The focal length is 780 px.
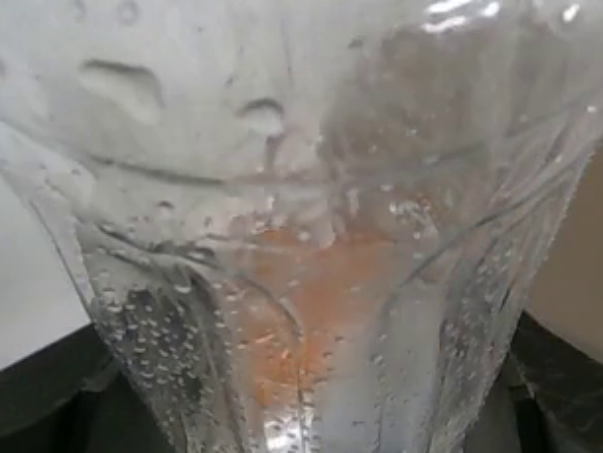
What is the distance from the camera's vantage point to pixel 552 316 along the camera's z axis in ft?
1.142

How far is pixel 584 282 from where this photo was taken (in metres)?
0.333

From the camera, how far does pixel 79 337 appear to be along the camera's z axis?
0.108m

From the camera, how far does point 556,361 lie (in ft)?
0.303

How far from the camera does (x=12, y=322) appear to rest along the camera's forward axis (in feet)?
1.105
